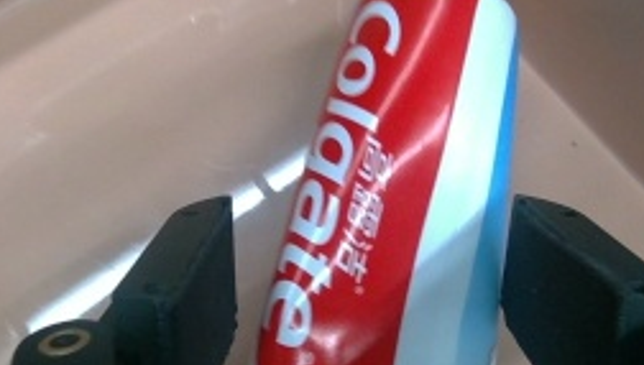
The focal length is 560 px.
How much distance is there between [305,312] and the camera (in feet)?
0.288

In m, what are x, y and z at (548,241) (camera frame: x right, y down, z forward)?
(0.034, 0.009, 0.084)

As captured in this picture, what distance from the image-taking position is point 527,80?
5.94 inches

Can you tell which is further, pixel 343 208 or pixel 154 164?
pixel 154 164

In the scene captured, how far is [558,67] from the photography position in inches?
5.71

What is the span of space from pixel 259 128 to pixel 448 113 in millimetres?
69

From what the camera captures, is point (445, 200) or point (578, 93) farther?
point (578, 93)

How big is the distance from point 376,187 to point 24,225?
3.94 inches

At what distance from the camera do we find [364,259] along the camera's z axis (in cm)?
8.8

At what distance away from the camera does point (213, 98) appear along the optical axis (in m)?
0.152

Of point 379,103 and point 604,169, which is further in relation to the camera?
point 604,169

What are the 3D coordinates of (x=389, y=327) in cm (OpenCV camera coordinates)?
(1.1, 2.3, 8.6)

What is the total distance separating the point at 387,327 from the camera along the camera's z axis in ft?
0.282

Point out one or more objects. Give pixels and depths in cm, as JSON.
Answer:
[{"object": "pink tray", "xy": [37, 126], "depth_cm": 14.9}]

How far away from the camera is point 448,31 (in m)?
0.093

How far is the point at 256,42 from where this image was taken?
15.7cm

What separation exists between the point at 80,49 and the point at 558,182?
0.439 feet

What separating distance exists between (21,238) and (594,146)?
0.488 ft
